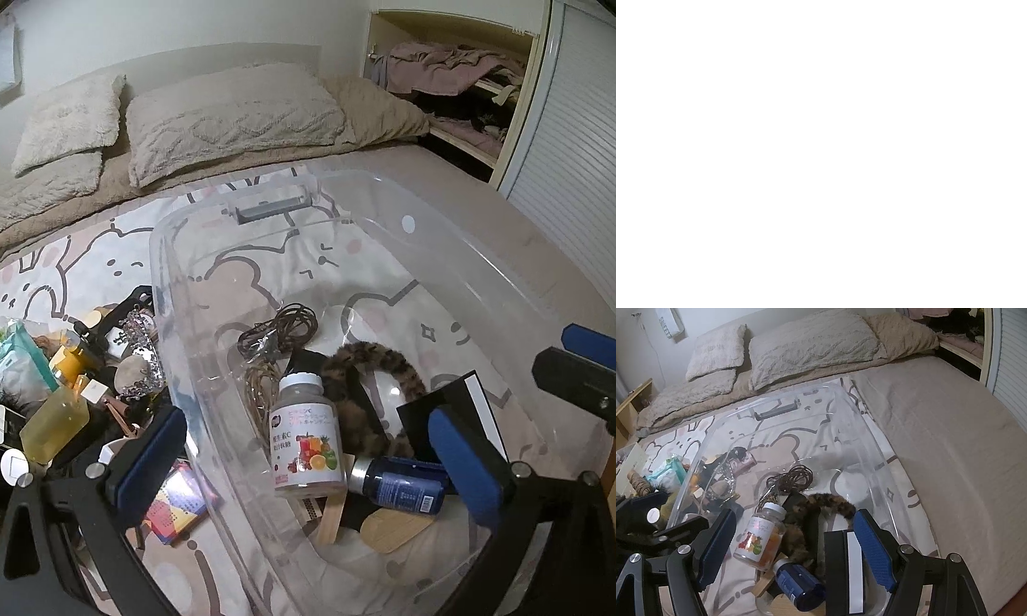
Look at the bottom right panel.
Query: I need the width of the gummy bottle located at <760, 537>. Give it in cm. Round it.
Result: 6
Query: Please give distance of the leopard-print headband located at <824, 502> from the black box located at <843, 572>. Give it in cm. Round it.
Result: 17
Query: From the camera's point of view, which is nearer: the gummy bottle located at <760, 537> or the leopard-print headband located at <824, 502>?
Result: gummy bottle
